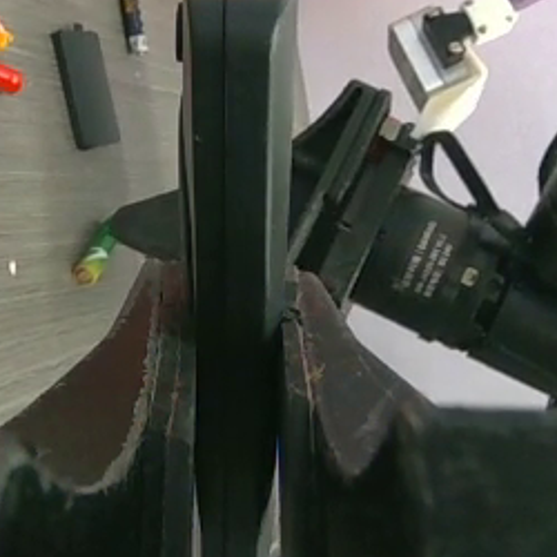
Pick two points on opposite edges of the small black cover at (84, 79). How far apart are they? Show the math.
Actual size ~ 5.6 cm
Opposite edges: (73, 28), (99, 145)
Size in the image = sqrt((99 - 73)**2 + (145 - 28)**2) = 120 px
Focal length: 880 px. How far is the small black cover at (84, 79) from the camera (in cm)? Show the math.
Distance from the camera = focal length * actual size / size in the image = 880 * 5.6 / 120 = 41.1 cm
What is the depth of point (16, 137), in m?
0.36
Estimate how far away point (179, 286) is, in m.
0.13
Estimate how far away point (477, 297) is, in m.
0.35
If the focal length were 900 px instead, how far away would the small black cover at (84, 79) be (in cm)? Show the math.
Distance from the camera = focal length * actual size / size in the image = 900 * 5.6 / 120 = 42.0 cm
